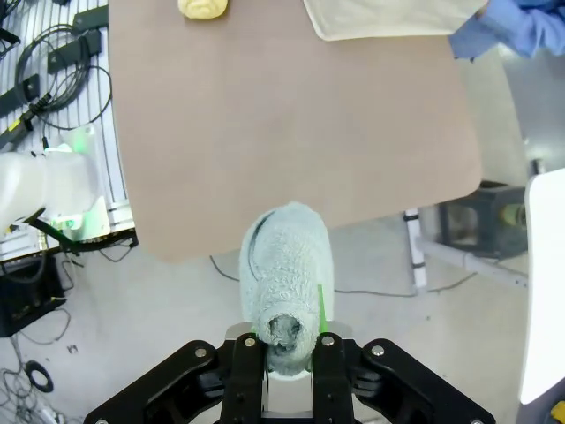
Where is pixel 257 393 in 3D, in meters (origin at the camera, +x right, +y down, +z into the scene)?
(-0.007, 0.050, 0.082)

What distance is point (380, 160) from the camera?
48.3 cm

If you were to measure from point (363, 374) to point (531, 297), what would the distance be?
694 mm

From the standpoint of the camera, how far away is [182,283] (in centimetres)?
138.8

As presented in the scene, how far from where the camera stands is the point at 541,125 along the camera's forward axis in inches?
57.04

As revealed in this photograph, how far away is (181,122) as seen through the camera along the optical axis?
46.0cm

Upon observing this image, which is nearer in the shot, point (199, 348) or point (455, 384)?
point (199, 348)

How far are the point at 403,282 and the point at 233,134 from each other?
1.262 meters

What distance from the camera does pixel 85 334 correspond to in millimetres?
1371

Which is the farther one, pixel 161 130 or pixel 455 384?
pixel 455 384

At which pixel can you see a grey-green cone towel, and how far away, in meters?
[284, 266], 0.136 meters

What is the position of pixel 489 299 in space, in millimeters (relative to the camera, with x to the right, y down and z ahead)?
(1162, 451, 1502)

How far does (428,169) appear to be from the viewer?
489 mm

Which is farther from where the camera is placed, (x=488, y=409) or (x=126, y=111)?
(x=488, y=409)

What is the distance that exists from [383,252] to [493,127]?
93.5 centimetres

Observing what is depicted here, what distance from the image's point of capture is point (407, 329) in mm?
1478

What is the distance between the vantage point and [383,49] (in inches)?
18.41

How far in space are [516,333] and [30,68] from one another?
256.9 cm
